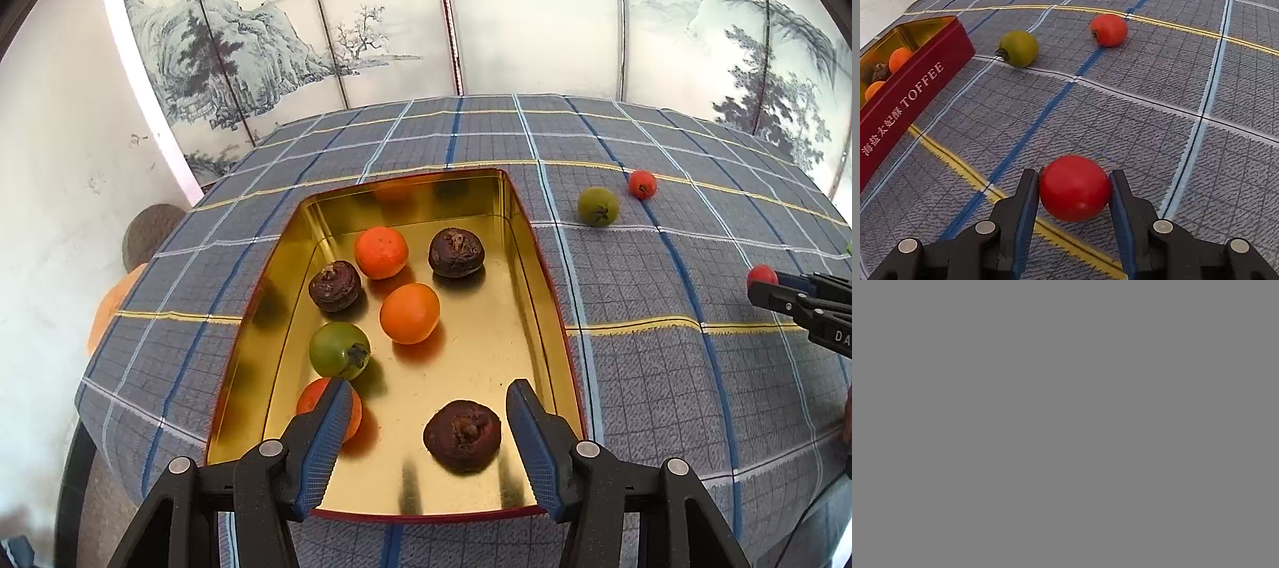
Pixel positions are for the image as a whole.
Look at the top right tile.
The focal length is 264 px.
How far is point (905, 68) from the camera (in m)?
0.212
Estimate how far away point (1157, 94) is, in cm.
18.6
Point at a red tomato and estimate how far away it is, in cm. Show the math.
Pixel: (1075, 188)
Edges: (1075, 154), (1075, 222)
Span in pixels = 222 − 154 = 68 px
True span ≈ 3.0 cm
Distance = focal length × true span ÷ span in pixels = 264 × 3.0 ÷ 68 = 11.6 cm
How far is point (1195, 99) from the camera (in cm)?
17.4
